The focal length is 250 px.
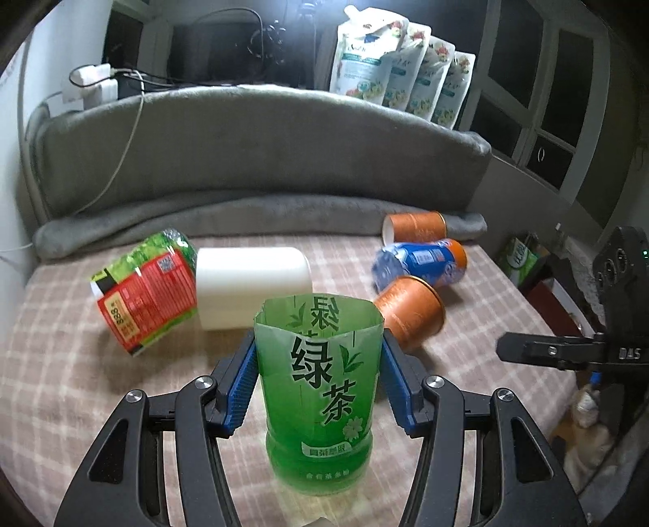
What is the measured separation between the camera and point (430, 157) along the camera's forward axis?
1.188 feet

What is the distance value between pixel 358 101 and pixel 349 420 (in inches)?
14.30

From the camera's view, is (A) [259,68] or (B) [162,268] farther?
(A) [259,68]

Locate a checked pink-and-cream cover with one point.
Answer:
(73,389)

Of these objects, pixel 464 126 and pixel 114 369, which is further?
pixel 464 126

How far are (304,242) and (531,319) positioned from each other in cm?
39.2

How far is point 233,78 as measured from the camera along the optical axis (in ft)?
2.505

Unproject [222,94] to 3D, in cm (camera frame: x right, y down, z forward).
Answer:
(-11.9, -21.5, 23.4)

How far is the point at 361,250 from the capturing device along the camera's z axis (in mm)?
351

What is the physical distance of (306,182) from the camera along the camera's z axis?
1.142ft

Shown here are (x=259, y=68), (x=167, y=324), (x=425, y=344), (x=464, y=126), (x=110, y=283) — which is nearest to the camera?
(x=110, y=283)

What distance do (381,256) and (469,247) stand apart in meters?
0.269

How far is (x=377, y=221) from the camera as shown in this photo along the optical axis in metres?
0.369

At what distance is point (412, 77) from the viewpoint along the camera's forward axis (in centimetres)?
35.8

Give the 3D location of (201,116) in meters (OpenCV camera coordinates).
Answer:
(-0.147, -0.191, 0.242)

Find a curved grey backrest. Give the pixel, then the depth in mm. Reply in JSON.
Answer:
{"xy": [259, 149], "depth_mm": 298}

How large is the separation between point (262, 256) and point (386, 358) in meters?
0.135

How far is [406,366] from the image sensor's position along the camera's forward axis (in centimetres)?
8.6

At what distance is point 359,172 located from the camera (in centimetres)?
35.6
